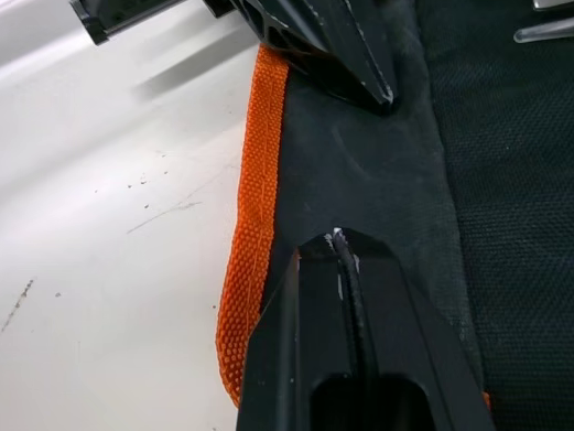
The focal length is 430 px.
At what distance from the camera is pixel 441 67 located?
0.413 ft

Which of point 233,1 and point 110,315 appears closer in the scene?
point 110,315

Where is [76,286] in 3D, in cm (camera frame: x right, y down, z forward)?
(-5.9, 2.0, 12.0)

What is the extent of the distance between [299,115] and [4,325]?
104mm

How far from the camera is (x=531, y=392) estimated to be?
7.7cm

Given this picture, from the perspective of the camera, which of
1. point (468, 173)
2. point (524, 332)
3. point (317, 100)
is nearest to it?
point (524, 332)

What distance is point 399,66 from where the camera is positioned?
0.428 feet

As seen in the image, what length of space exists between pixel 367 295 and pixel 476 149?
60 millimetres

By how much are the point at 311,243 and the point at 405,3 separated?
98 millimetres

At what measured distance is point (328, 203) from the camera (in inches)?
4.49

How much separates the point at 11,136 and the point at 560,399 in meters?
0.200

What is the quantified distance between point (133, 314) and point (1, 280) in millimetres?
52

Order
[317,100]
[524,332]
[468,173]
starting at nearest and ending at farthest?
1. [524,332]
2. [468,173]
3. [317,100]

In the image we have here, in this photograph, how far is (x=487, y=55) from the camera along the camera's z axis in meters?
0.123

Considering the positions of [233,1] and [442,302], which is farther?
[233,1]

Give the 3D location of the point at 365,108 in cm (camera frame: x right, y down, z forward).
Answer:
(2.3, -3.1, 12.6)

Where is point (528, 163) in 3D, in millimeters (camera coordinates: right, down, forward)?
(57, -12, 101)

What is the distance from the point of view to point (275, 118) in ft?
0.431

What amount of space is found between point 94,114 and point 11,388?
10.2 centimetres

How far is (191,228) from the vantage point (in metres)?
0.119

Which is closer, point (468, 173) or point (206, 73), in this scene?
point (468, 173)

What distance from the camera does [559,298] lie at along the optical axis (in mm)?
84

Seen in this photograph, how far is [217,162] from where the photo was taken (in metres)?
0.130
